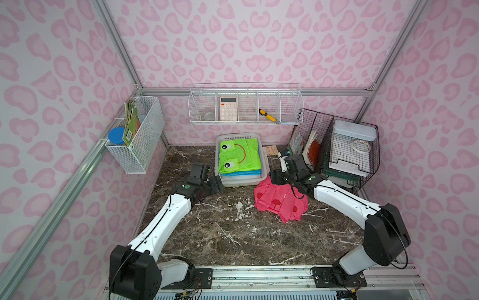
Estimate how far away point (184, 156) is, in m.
1.18
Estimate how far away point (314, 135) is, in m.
1.11
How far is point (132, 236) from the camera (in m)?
0.91
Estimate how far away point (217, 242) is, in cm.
84.5
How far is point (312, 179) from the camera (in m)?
0.64
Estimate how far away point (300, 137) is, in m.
1.19
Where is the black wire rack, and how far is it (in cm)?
(347, 150), 91.4 cm
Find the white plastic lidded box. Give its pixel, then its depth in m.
(347, 154), 0.898 m
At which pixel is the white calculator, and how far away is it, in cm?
(228, 110), 95.9 cm
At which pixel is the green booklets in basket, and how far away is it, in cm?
(133, 121), 74.3 cm
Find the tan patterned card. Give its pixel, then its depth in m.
(271, 150), 1.191 m
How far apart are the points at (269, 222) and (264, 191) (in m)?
0.15
